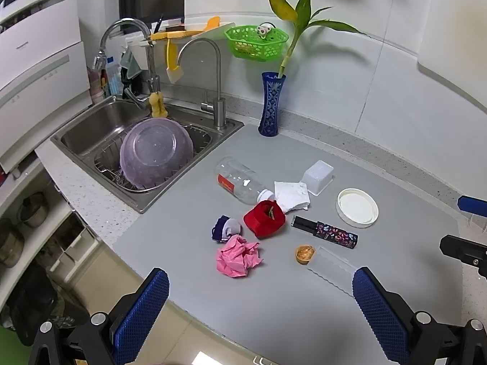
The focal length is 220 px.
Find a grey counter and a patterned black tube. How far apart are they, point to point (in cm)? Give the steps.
Grey counter: pixel (294, 318), depth ≈ 30.2 cm
Patterned black tube: pixel (326, 232), depth ≈ 38.2 cm
Difference in the image plane ≈ 13.9 cm
Depth difference = 38.2 - 30.2 = 8.0 cm
Straight-line distance = sqrt(difference in the image plane^2 + depth difference^2) = sqrt(13.9^2 + 8.0^2) = 16.0 cm
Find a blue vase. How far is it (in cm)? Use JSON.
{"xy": [270, 109], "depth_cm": 53.3}
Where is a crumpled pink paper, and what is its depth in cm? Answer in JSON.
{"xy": [238, 260], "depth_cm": 31.3}
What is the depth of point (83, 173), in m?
0.46
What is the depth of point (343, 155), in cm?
56.9
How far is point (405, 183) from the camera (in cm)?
52.8
